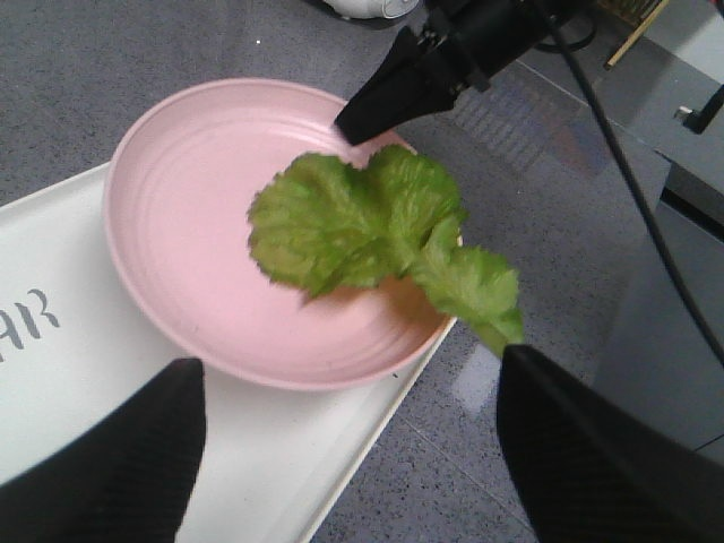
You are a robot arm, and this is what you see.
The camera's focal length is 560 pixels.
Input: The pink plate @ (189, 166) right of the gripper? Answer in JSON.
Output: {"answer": false}
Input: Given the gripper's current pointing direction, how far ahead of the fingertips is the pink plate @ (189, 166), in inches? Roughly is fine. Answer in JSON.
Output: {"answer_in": 9}
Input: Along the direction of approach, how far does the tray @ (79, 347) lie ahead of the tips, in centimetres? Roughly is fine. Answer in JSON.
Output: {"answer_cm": 18}
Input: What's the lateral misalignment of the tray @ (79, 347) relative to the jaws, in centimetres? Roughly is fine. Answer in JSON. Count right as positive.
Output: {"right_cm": -15}
